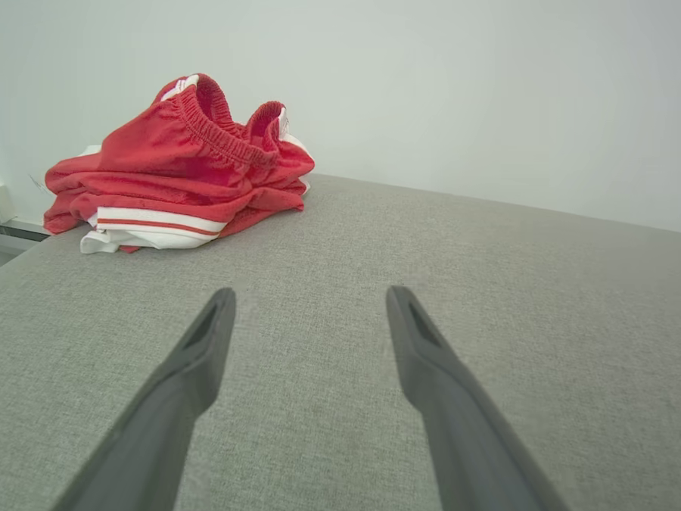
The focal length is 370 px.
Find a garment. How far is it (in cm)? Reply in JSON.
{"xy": [191, 175], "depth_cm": 29.4}
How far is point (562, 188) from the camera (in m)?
0.617
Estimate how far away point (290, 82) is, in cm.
62.1
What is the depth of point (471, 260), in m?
0.318
